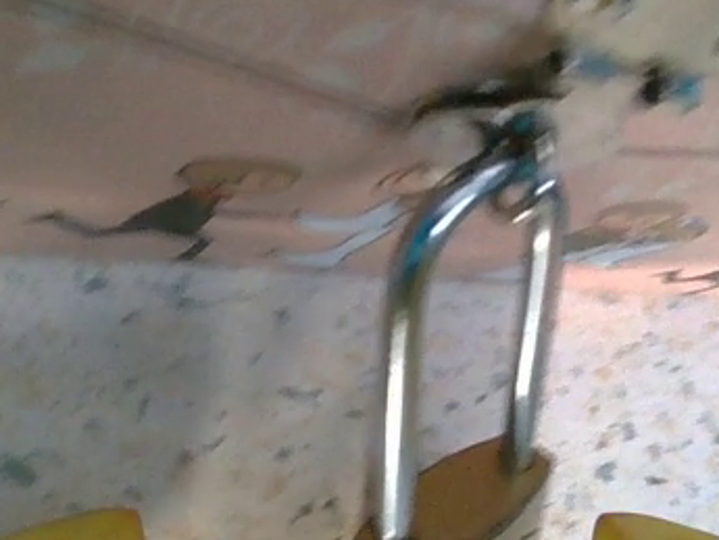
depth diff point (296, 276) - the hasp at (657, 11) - 6.2 cm.
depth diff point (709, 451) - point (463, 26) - 9.4 cm.
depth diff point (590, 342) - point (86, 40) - 8.9 cm.
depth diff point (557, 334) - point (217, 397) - 3.4 cm.
